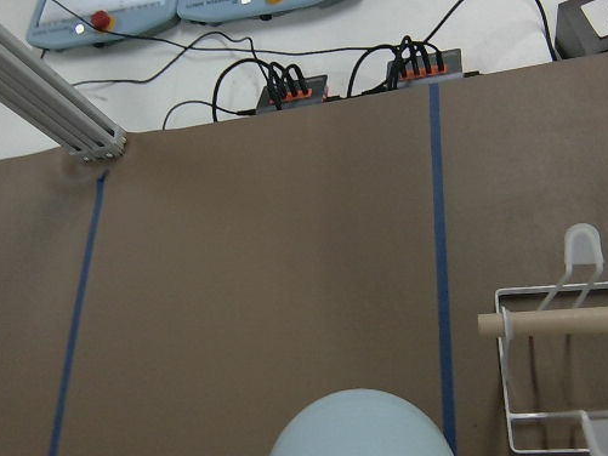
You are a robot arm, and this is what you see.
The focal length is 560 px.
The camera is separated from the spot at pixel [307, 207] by 21.2 in.
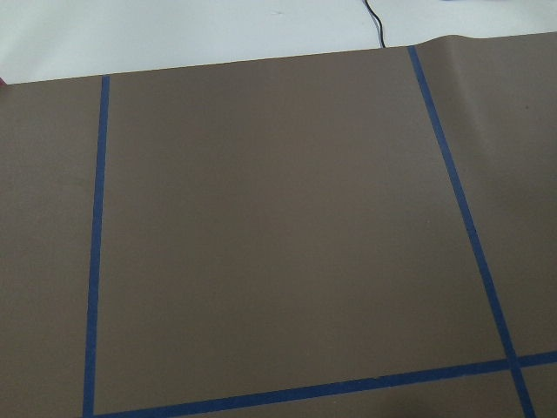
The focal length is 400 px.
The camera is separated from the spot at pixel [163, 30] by 26.8 in.
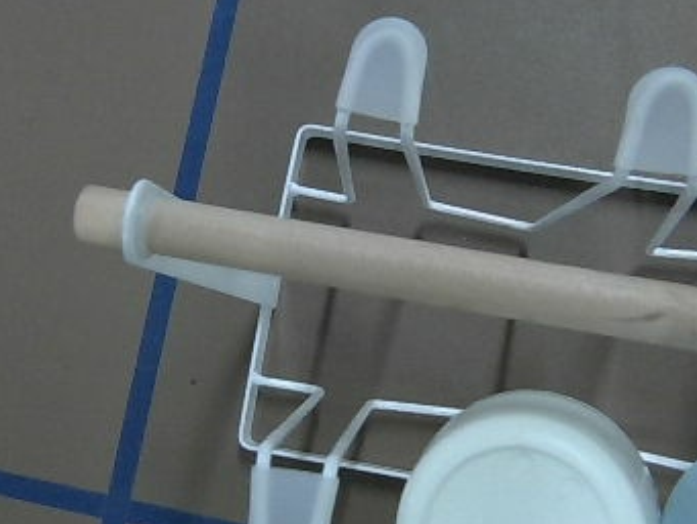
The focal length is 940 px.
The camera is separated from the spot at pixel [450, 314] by 14.9 in.
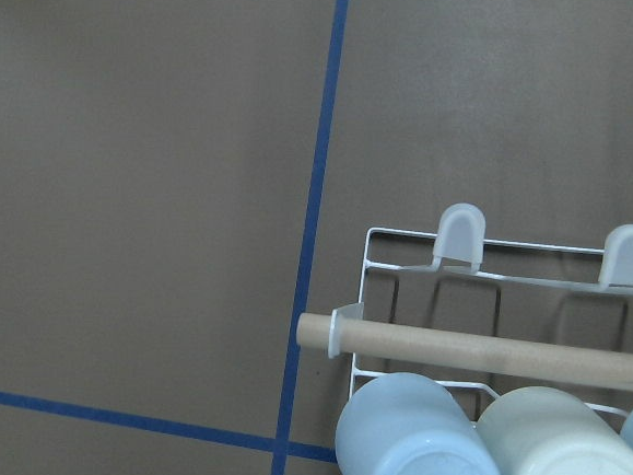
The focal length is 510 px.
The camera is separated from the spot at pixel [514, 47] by 15.0 in.
